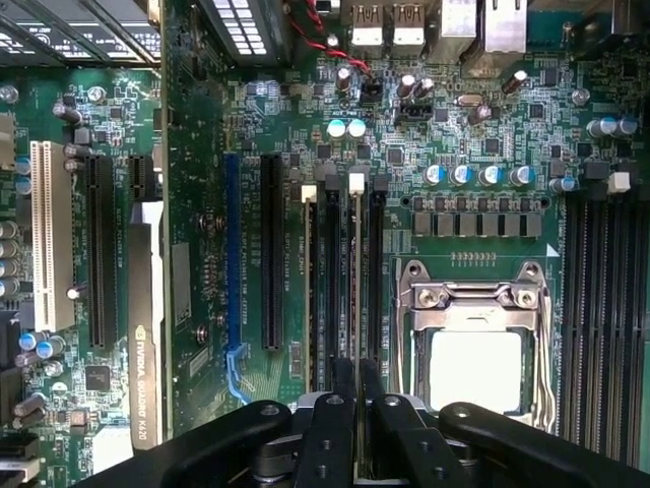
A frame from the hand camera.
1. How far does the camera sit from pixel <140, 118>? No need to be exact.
189 millimetres
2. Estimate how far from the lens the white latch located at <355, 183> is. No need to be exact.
171 millimetres
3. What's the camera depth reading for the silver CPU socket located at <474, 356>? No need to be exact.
186 millimetres
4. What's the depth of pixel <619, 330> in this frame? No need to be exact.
190 millimetres
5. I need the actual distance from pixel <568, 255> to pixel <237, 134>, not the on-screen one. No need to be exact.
168 millimetres
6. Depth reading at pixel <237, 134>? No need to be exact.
189 millimetres
